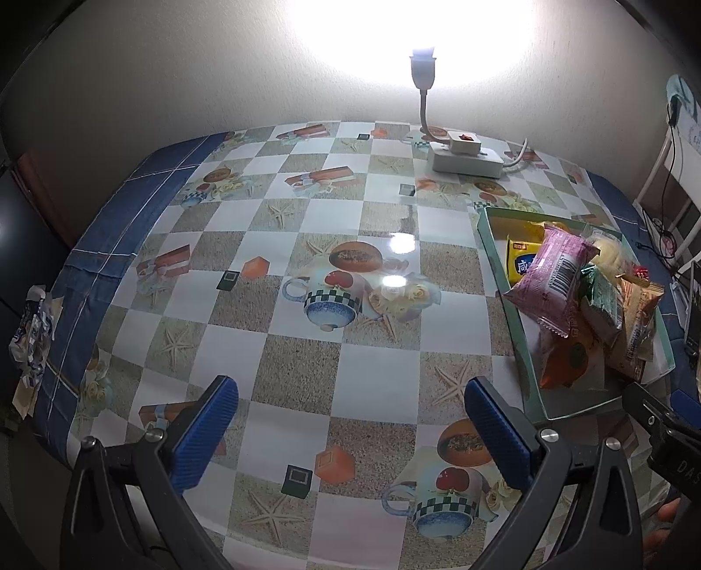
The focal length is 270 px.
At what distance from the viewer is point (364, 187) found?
330 millimetres

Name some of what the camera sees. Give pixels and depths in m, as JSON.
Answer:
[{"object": "pink packet", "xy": [552, 272], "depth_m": 0.164}, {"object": "box", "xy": [504, 281], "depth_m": 0.224}]

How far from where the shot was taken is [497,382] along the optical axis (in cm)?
19.8

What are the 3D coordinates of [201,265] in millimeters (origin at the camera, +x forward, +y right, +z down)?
(276, -171, -41)

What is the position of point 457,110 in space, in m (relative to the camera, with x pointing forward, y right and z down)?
(0.393, 0.209, -0.368)

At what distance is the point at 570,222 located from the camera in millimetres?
261

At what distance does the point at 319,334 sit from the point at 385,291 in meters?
0.072

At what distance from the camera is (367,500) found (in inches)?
6.18

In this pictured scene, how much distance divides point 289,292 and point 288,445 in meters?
0.138

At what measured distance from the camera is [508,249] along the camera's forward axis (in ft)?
0.772

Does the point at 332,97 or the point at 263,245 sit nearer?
the point at 263,245

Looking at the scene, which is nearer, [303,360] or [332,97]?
[303,360]

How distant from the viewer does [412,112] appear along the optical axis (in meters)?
0.417

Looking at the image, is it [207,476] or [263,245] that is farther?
[263,245]

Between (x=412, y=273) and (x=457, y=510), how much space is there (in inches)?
8.54

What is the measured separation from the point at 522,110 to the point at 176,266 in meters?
0.653

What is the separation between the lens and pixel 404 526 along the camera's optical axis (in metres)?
0.142

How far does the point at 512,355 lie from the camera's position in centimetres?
20.8
